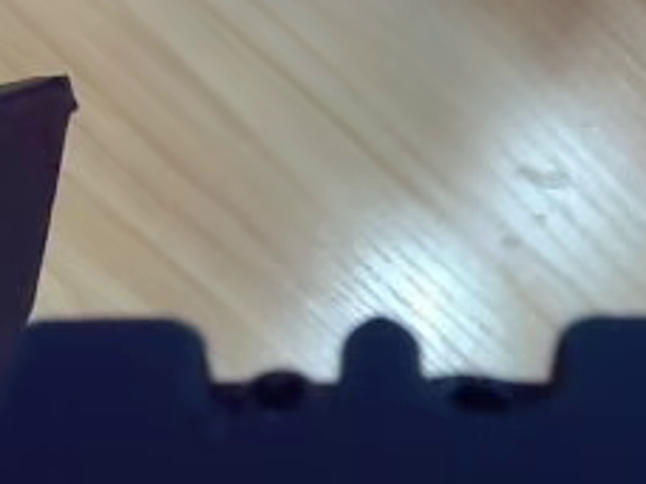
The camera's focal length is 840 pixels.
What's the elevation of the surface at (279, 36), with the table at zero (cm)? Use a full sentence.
The surface at (279, 36) is 0.0 centimeters above the table.
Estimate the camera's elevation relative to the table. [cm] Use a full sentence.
The lens's height over the table is 23.2 centimeters.
